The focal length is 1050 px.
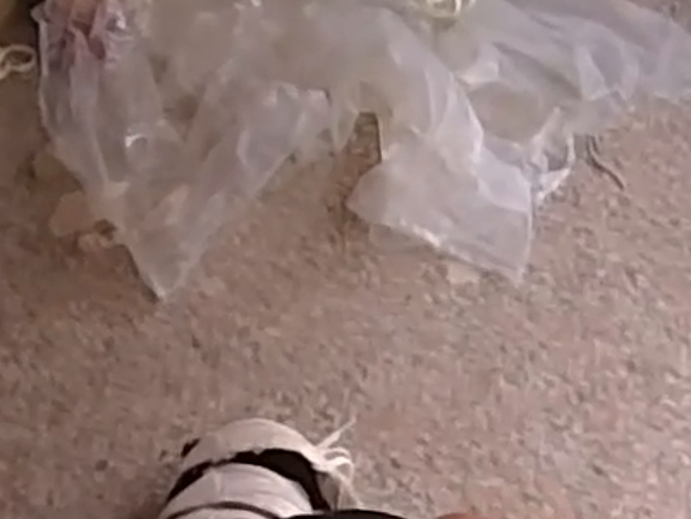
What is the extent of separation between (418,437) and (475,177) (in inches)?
11.20

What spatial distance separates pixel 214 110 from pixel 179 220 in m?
0.153

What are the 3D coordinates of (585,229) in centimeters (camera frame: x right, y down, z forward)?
(24.9, -3.1, 107.9)

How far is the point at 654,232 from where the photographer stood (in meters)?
1.075

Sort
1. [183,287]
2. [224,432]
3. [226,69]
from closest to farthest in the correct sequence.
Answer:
[224,432]
[183,287]
[226,69]

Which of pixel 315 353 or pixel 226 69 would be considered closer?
pixel 315 353

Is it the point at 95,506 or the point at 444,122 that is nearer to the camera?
the point at 95,506

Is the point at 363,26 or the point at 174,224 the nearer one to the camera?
the point at 174,224

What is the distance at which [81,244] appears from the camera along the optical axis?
1.080 m

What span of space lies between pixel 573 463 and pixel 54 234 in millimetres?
566

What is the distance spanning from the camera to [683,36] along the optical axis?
1.247m

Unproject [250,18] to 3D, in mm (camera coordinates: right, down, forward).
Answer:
(-115, -293, 1257)

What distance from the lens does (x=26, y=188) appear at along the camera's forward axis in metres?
1.149

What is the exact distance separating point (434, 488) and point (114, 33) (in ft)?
2.183

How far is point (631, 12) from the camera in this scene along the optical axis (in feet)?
4.136

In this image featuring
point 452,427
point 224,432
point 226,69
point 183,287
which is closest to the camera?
point 224,432

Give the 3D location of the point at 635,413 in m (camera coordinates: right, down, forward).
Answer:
(0.259, 0.137, 0.938)

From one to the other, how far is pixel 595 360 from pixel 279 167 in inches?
15.94

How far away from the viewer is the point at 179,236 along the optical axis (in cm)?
106.2

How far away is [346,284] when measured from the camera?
105.5 cm

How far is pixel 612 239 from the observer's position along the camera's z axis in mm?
1071

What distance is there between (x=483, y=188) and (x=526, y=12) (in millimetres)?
289

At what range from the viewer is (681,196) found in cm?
110.9
